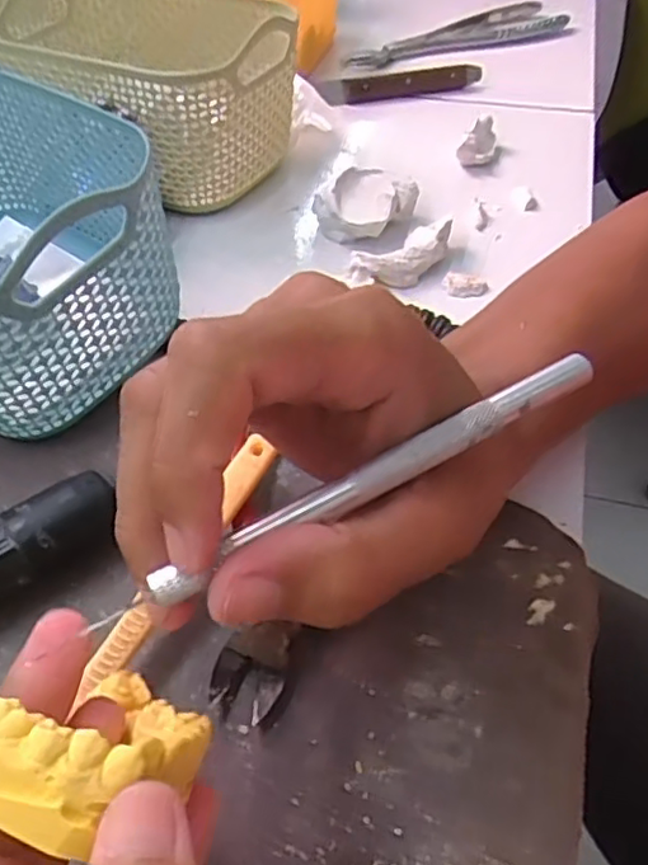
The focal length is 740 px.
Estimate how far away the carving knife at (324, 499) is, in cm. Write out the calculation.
Edges: (88, 630), (592, 365)
Real size parallel to the image plane ≈ 12.6 cm
Apparent size = √((592 − 88)² + (630 − 365)²) = 569 px
Distance = focal length × real size ÷ apparent size = 740 × 12.6 ÷ 569 = 16.4 cm
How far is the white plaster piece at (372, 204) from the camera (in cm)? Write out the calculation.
Edges: (311, 203), (416, 203)
Real size parallel to the image plane ≈ 5.7 cm
Apparent size = 416 − 311 = 105 px
Distance = focal length × real size ÷ apparent size = 740 × 5.7 ÷ 105 = 40.2 cm
